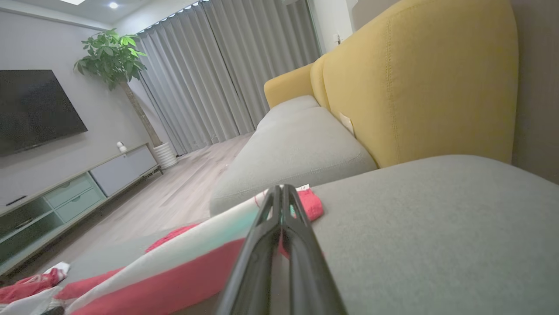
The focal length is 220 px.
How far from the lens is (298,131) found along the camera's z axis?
100.6 centimetres

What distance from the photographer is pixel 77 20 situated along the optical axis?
9.048 feet

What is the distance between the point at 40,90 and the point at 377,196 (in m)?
3.25

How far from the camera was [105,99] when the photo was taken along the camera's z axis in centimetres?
292.1

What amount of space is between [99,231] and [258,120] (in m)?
2.78

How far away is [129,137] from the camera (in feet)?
10.37

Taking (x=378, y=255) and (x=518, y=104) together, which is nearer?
(x=378, y=255)

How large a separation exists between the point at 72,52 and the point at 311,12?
126.71 inches

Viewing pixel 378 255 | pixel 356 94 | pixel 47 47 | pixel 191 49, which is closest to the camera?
pixel 378 255

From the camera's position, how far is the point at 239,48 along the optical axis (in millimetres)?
3418

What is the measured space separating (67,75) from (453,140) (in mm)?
3741

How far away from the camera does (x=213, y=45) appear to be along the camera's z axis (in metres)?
3.42

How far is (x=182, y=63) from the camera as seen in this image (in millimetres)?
3557

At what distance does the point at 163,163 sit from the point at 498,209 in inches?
146.26

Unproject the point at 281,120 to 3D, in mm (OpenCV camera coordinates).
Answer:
(8, -364, 1439)

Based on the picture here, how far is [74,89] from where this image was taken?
251.3cm

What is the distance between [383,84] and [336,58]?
54.5 centimetres

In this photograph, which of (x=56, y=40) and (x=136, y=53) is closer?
(x=56, y=40)

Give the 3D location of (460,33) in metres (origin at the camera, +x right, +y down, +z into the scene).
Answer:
(0.366, -0.286, 0.414)

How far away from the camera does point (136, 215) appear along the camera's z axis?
1913mm

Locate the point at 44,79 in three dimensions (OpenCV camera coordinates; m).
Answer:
(-2.486, -1.010, 2.126)

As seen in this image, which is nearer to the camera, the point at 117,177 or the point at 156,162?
the point at 117,177

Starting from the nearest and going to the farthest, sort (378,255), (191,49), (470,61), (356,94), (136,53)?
(378,255) < (470,61) < (356,94) < (136,53) < (191,49)
